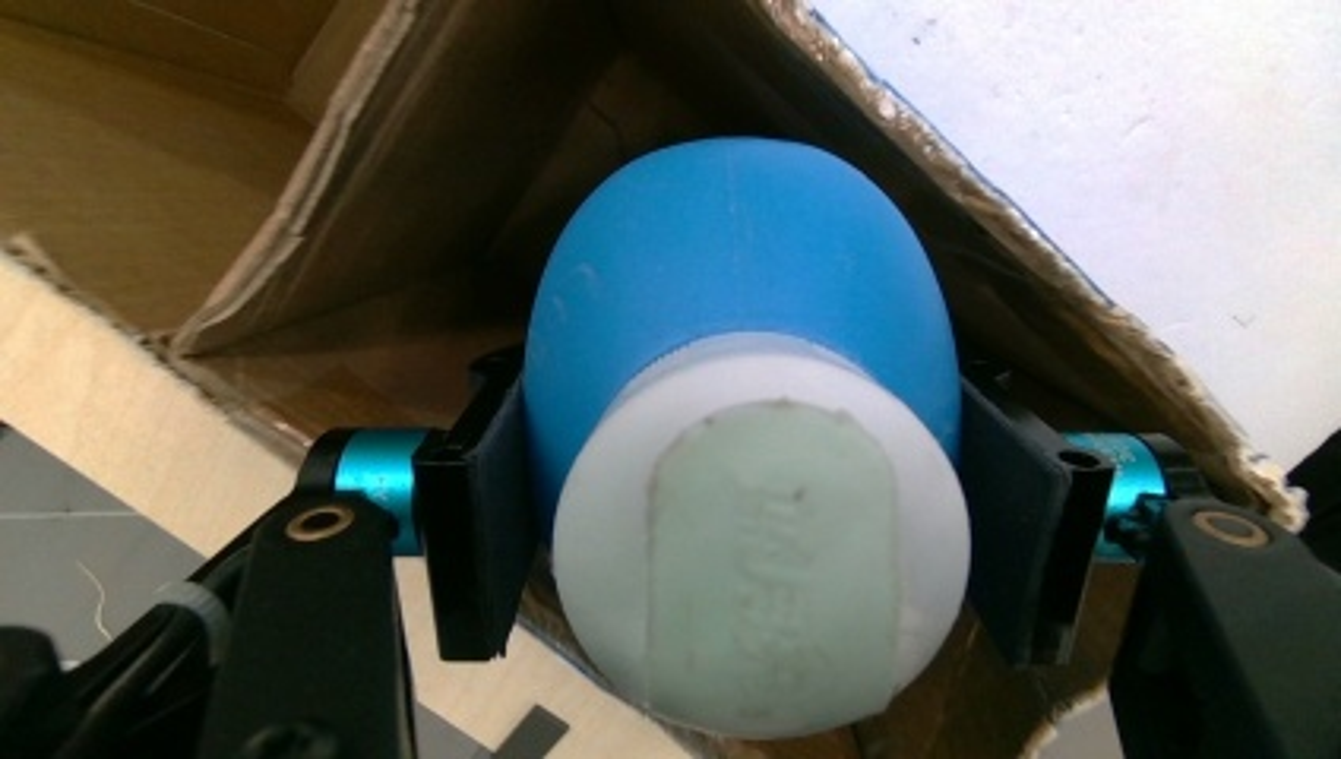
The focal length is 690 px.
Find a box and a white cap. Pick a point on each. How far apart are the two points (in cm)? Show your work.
Box: pixel (276, 162), depth ≈ 19.7 cm
White cap: pixel (760, 523), depth ≈ 6.2 cm
Offset across the image ≈ 14.4 cm
Depth offset = 19.7 − 6.2 = 13.5 cm
Total distance = √(offset across the image² + depth offset²) = √(14.4² + 13.5²) = 19.7 cm
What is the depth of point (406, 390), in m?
0.141
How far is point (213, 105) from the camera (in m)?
0.198
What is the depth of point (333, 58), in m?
0.250
